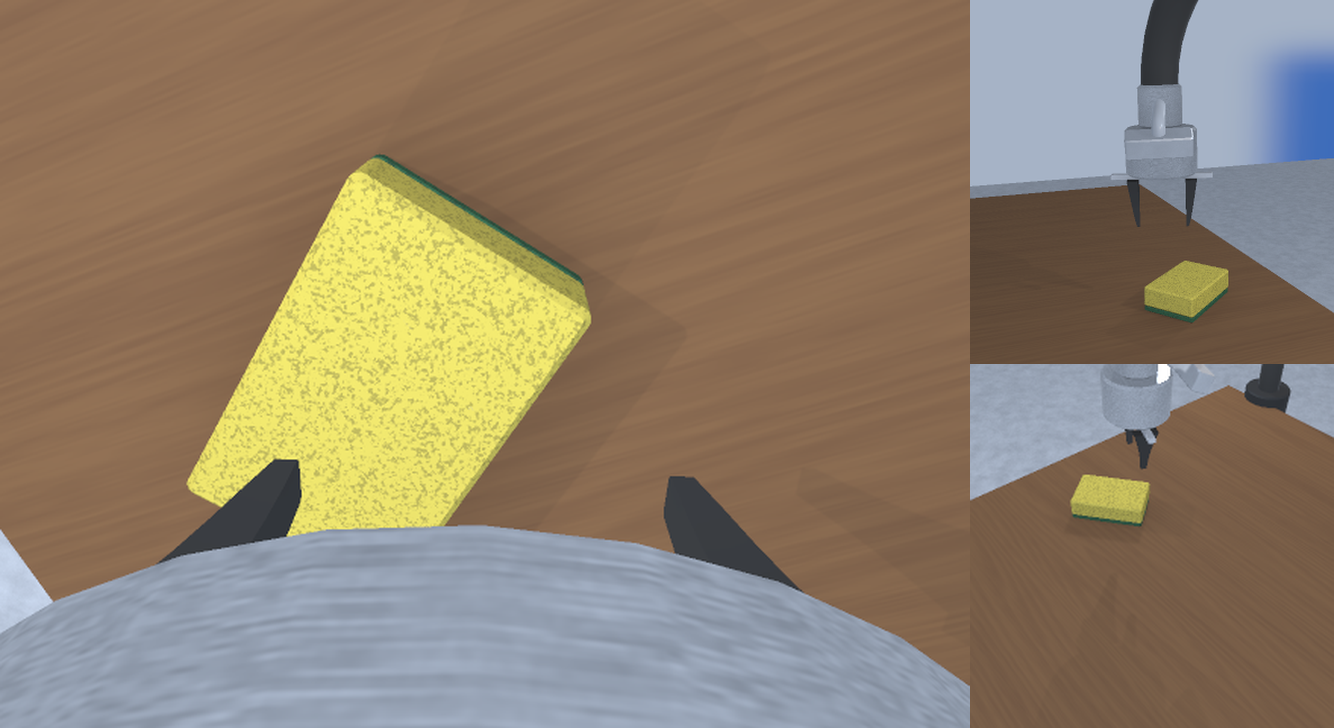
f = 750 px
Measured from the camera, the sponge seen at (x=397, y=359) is 0.19 m away.
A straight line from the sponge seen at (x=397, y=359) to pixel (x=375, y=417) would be 0.02 m long.
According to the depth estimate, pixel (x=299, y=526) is 0.21 m from the camera.
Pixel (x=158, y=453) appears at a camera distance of 0.24 m.
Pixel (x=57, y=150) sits 0.20 m from the camera.
